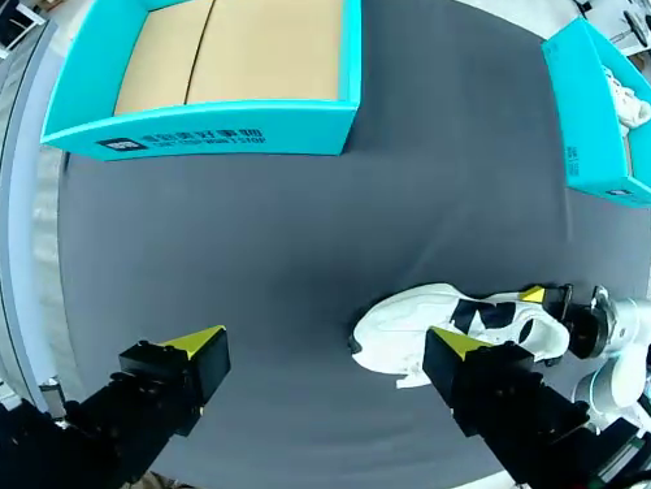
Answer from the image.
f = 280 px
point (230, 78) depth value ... 30 centimetres
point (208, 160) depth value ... 32 centimetres
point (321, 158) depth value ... 32 centimetres
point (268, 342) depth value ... 34 centimetres
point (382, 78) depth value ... 31 centimetres
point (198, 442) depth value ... 35 centimetres
